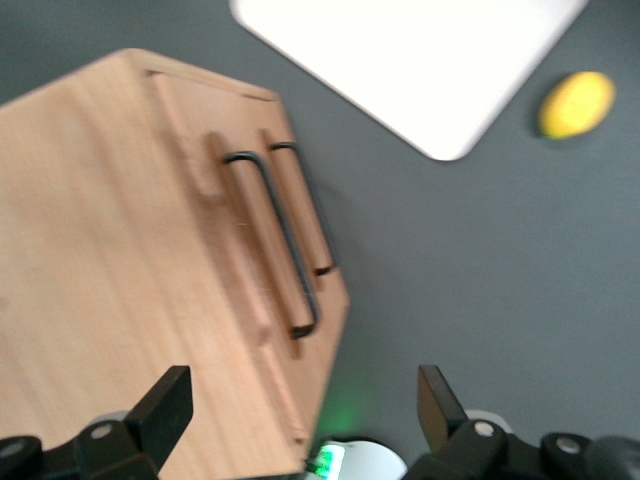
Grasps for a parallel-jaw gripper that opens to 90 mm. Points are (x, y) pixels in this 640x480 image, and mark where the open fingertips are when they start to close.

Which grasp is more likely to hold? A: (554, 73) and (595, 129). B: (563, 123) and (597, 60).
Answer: A

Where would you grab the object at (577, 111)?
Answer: [[543, 83], [593, 129]]

